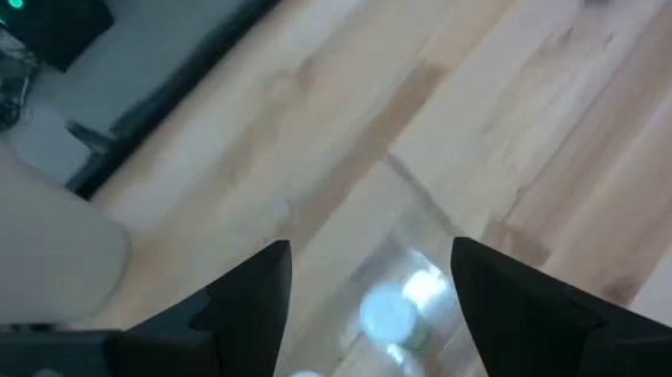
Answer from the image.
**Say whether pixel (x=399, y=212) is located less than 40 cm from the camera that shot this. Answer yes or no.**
Yes

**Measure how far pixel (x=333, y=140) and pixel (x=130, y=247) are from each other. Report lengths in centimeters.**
20.2 cm

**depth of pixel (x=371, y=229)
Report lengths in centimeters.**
26.9 cm

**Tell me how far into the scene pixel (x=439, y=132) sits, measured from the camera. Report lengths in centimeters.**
28.6 cm

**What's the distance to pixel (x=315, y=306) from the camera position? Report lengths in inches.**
10.2 in

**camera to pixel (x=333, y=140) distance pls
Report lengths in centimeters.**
31.5 cm

